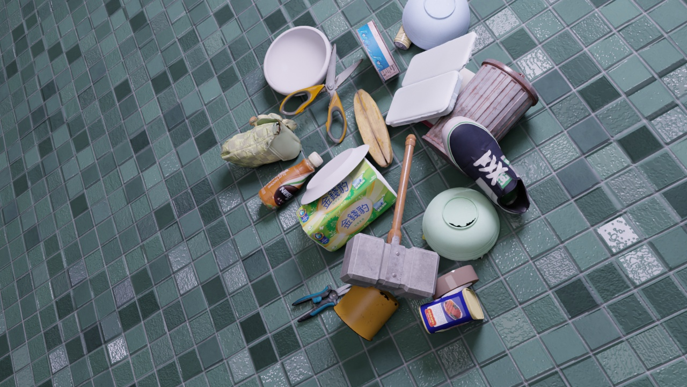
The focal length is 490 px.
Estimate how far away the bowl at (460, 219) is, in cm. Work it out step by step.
Endpoints: (422, 224), (500, 224)
Real size ≈ 15.1 cm
Size in pixels = 500 − 422 = 78 px
Distance from the camera = focal length × real size ÷ size in pixels = 490 × 15.1 ÷ 78 = 94.9 cm
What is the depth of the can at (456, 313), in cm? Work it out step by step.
Endpoints: (421, 319), (479, 302)
Real size ≈ 11.2 cm
Size in pixels = √((479 − 421)² + (319 − 302)²) = 60 px
Distance from the camera = focal length × real size ÷ size in pixels = 490 × 11.2 ÷ 60 = 91.5 cm
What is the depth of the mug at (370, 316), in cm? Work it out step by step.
Endpoints: (388, 292), (355, 332)
Real size ≈ 10.5 cm
Size in pixels = √((388 − 355)² + (332 − 292)²) = 52 px
Distance from the camera = focal length × real size ÷ size in pixels = 490 × 10.5 ÷ 52 = 98.9 cm
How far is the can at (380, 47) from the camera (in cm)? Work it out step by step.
Endpoints: (362, 25), (392, 78)
Real size ≈ 13.5 cm
Size in pixels = √((392 − 362)² + (78 − 25)²) = 61 px
Distance from the camera = focal length × real size ÷ size in pixels = 490 × 13.5 ÷ 61 = 108.4 cm
